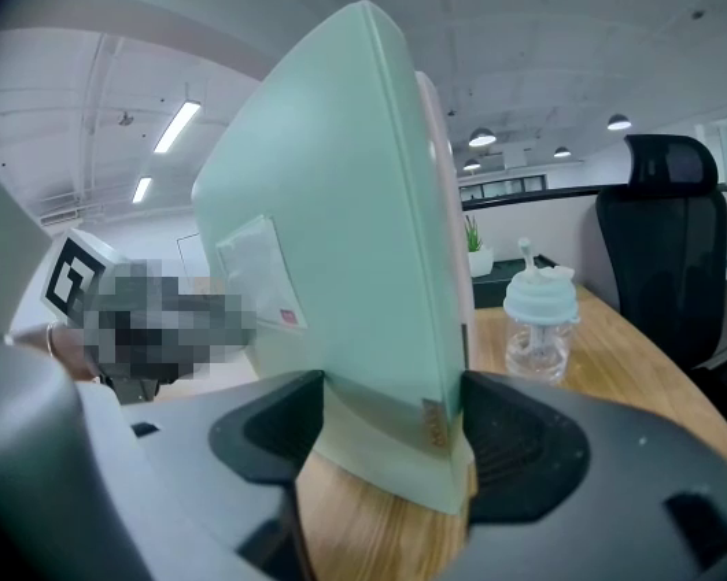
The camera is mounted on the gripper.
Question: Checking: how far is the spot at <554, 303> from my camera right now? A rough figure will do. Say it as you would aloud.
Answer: One hundred seventy-three millimetres

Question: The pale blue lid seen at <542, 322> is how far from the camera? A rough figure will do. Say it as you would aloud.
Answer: One hundred eighty-two millimetres

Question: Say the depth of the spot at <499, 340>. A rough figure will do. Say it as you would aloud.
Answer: Three hundred twenty-nine millimetres

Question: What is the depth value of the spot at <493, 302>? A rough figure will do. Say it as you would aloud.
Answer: Four hundred twenty-nine millimetres

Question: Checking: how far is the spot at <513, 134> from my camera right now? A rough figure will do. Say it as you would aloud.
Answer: Three thousand four hundred thirty-three millimetres

